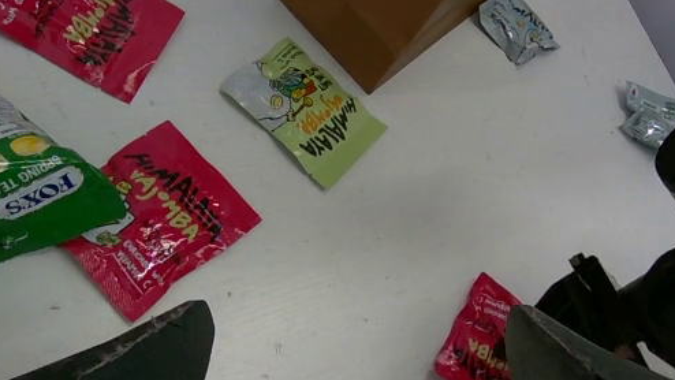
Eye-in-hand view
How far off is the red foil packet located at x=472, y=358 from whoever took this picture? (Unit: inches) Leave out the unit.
15.2

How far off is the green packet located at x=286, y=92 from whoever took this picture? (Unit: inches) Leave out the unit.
15.5

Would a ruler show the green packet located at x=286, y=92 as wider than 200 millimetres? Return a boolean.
false

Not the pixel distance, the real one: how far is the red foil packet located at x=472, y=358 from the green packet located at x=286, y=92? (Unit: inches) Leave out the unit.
9.3

